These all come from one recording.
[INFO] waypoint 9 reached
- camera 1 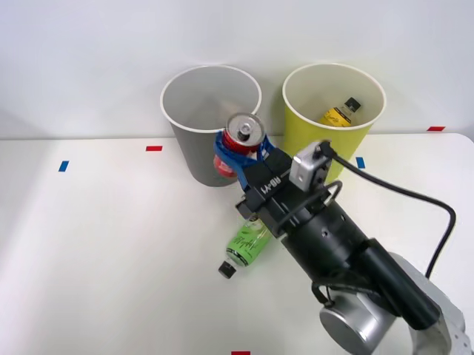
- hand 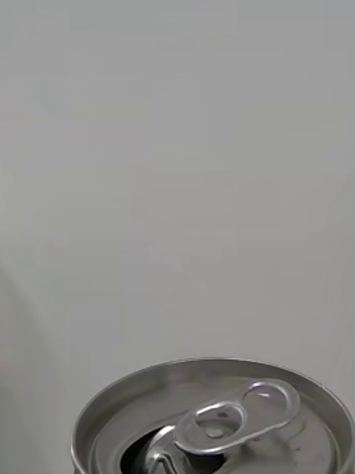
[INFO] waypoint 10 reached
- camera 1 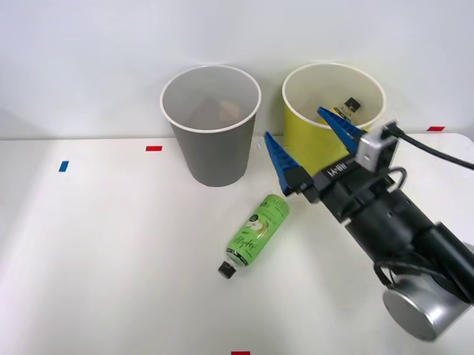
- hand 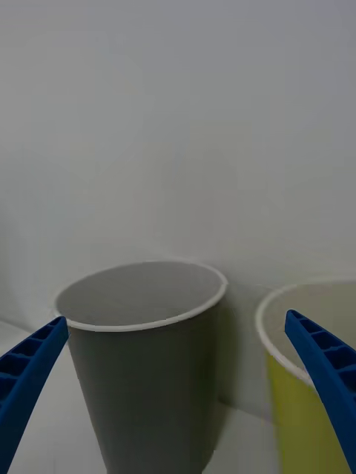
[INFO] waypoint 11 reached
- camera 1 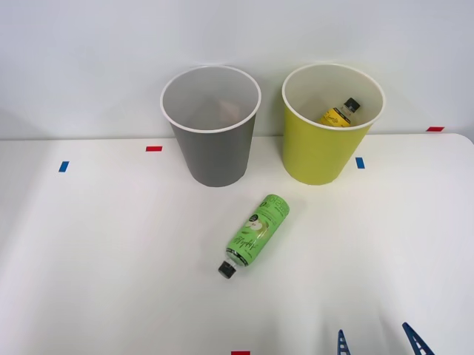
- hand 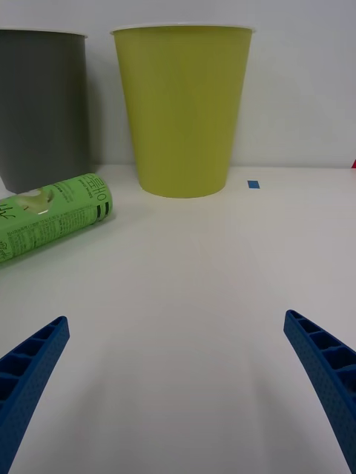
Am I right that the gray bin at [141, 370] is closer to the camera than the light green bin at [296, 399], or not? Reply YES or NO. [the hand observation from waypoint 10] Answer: NO
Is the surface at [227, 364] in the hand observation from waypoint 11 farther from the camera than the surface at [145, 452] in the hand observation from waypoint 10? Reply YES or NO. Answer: NO
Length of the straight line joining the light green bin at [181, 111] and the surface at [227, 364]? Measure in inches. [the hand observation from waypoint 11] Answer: 12.7 in
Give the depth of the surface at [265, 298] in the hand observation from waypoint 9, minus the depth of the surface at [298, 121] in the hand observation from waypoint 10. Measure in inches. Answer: 5.6 in
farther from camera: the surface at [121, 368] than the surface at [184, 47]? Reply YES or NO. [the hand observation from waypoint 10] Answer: NO
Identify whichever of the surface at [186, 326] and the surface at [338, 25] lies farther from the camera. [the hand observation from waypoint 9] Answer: The surface at [186, 326]
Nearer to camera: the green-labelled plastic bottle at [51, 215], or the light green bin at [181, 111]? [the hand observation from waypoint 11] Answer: The green-labelled plastic bottle
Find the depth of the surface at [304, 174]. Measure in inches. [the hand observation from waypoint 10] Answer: 12.5 in
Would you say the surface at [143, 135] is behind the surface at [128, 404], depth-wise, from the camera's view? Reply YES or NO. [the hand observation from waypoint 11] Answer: YES
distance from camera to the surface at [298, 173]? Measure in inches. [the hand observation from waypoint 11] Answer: 22.6 in
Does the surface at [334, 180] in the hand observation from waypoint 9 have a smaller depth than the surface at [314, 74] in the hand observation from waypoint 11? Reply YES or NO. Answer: YES
